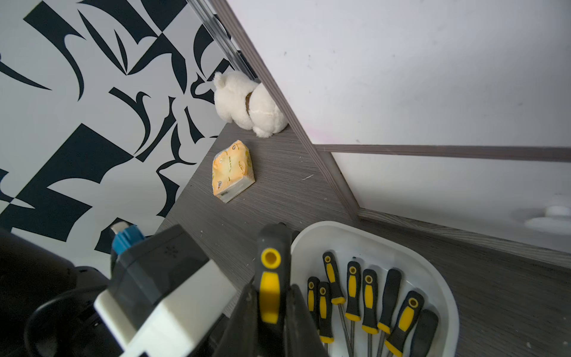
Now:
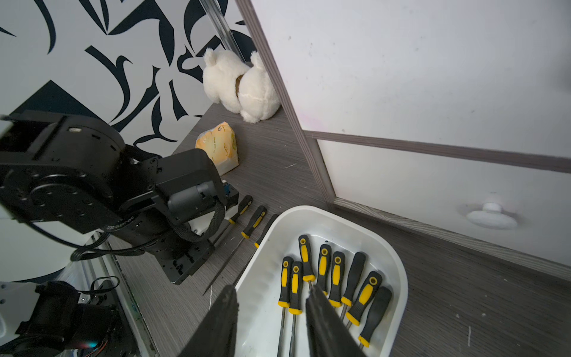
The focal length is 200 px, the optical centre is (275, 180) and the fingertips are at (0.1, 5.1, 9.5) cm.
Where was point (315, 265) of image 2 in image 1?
[343, 286]
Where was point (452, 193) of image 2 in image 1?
[502, 197]
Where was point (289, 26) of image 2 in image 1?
[282, 42]
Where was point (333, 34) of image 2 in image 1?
[331, 43]
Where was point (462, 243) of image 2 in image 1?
[521, 253]
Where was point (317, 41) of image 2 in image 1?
[315, 52]
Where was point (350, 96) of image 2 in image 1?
[360, 104]
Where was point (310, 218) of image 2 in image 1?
[332, 234]
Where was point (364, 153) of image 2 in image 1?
[385, 161]
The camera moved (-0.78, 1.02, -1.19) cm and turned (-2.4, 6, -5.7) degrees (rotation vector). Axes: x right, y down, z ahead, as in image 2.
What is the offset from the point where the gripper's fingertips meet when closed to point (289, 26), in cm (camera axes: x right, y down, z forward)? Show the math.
Match in image 1: (282, 42)
Lens distortion: small, but non-square pixels can throw off triangulation
Depth ≈ 11.6 cm
Right of the camera ≈ 0.9 cm
Down from the camera ≈ -8.3 cm
From the fingertips = (right, down, depth) − fingertips = (0.9, -8.3, 11.6) − (0.1, 5.1, 9.5) = (0.8, -13.4, 2.1) cm
Would the fingertips close on that exact spot? no
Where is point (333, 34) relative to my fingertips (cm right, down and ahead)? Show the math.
Match in image 1: (331, 43)
Lens distortion: small
Corrected for the turn = (331, 43) rotated by (2.4, -6, 5.7) degrees = (324, 40)
Parallax in x = 324 − 333 = -9 px, too small to triangulate
Depth ≈ 10.8 cm
Right of the camera ≈ 3.2 cm
Down from the camera ≈ -7.3 cm
From the fingertips = (right, down, depth) − fingertips = (3.2, -7.3, 10.8) − (0.1, 5.1, 9.5) = (3.1, -12.4, 1.3) cm
Would the fingertips close on that exact spot? no
